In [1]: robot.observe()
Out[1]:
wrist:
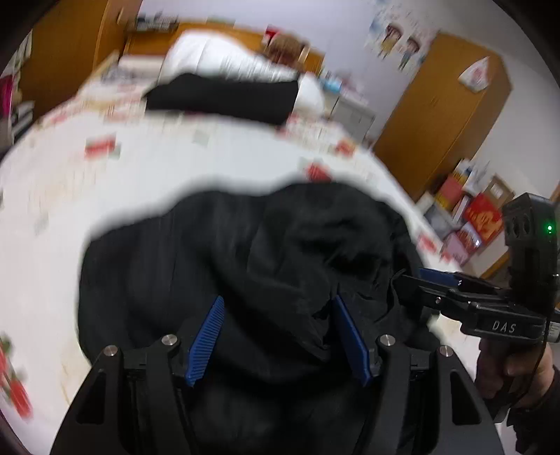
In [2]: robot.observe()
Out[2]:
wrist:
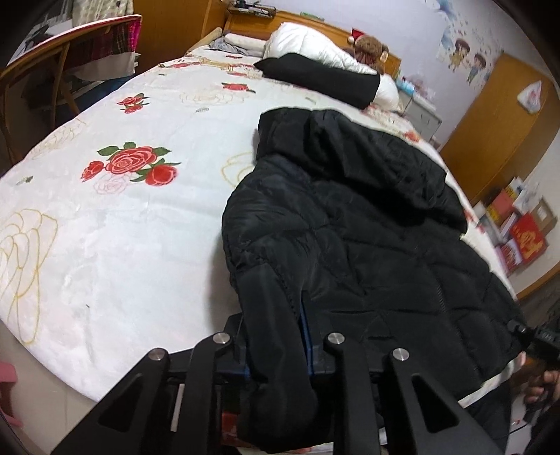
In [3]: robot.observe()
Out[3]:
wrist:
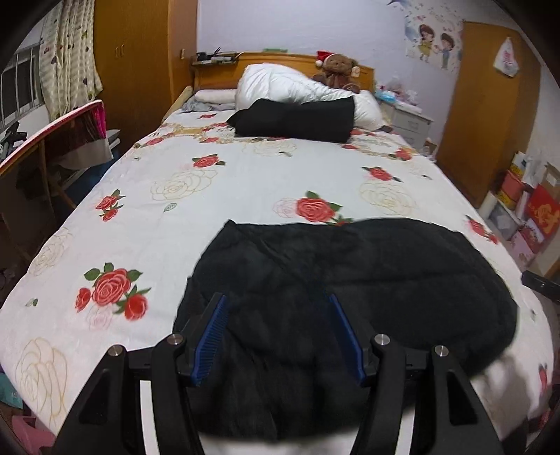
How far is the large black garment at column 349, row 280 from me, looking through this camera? 19.4 cm
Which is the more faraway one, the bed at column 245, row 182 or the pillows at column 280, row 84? the pillows
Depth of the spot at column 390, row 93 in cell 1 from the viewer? 154.7 cm
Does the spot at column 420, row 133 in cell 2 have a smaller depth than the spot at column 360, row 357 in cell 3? no
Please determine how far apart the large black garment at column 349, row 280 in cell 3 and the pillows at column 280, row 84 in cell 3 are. 116.4 cm
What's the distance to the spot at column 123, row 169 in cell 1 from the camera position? 32.6 cm
